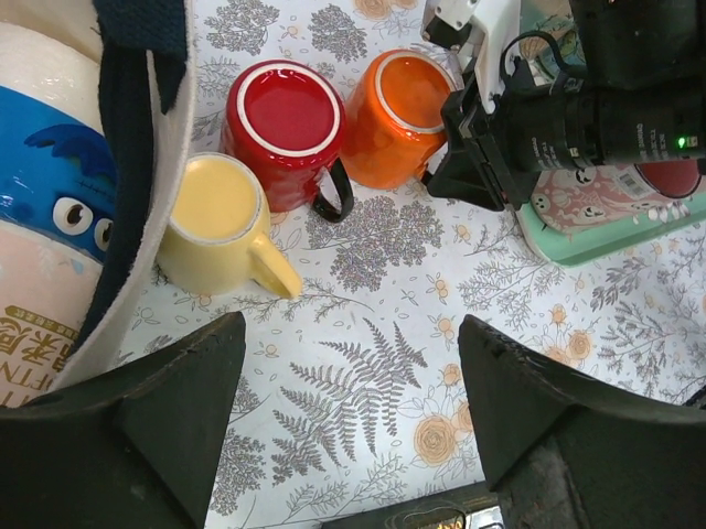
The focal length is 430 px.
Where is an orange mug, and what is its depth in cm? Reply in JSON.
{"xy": [395, 132], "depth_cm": 31.2}
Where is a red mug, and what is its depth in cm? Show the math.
Location: (285, 116)
Opposite edges: (275, 59), (291, 210)
Size in the image = √((291 − 275)² + (210 − 59)²) = 152 px
Real size ≈ 11.1 cm
Depth = focal length × real size / size in the image = 430 × 11.1 / 152 = 31.4 cm
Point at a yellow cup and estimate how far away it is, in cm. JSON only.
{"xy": [216, 247], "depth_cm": 23.9}
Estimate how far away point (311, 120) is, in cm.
29.2
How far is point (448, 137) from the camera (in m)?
0.31
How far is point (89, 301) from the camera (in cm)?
20.0
